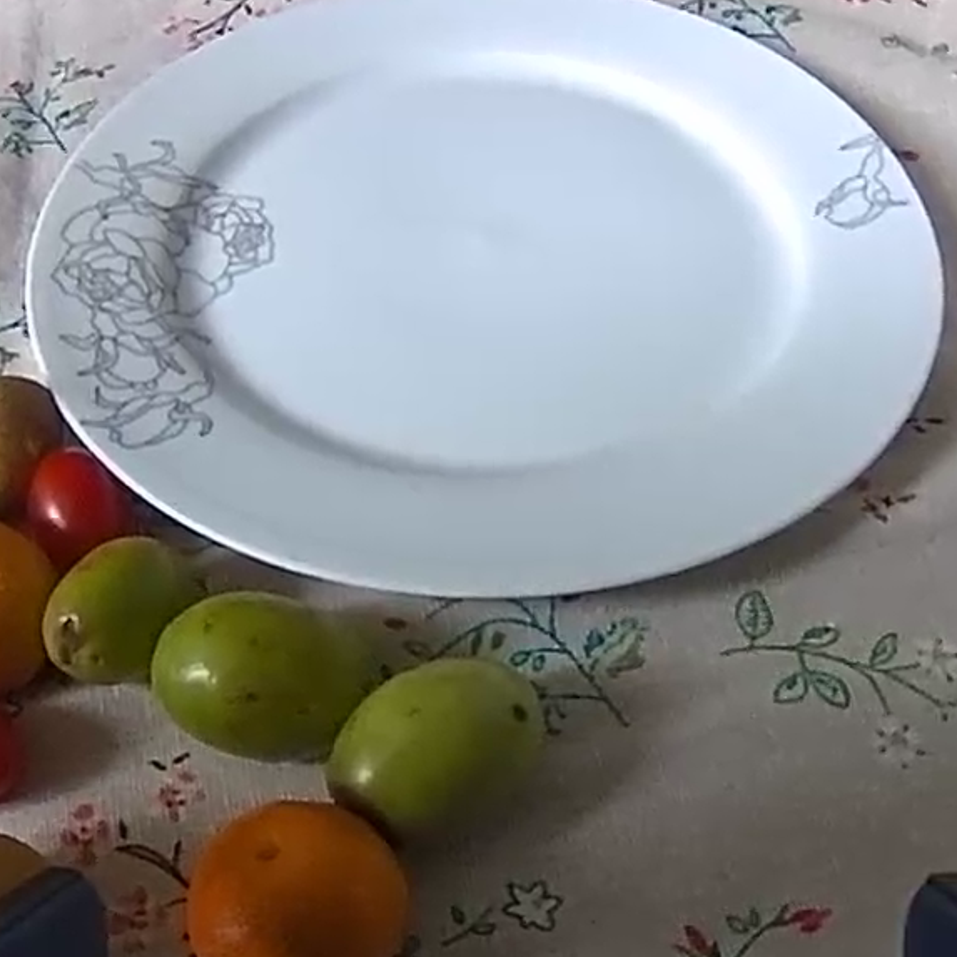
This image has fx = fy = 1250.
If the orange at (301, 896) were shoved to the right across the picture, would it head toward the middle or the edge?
the middle
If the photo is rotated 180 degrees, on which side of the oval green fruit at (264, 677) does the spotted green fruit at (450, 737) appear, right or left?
left
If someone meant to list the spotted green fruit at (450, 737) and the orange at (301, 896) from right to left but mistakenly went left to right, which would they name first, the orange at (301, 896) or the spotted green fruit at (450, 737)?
the orange
